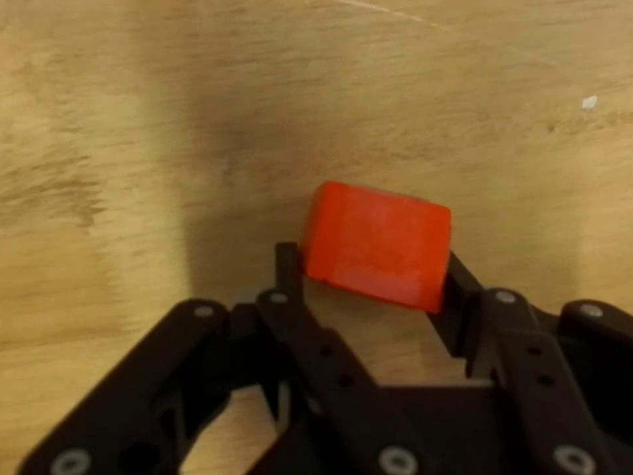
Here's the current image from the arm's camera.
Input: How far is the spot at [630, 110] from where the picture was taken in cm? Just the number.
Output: 17.5
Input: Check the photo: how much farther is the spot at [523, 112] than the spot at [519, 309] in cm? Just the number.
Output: 4.7
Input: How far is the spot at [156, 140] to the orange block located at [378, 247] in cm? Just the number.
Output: 8.5
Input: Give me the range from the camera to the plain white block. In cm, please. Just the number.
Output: Not in view
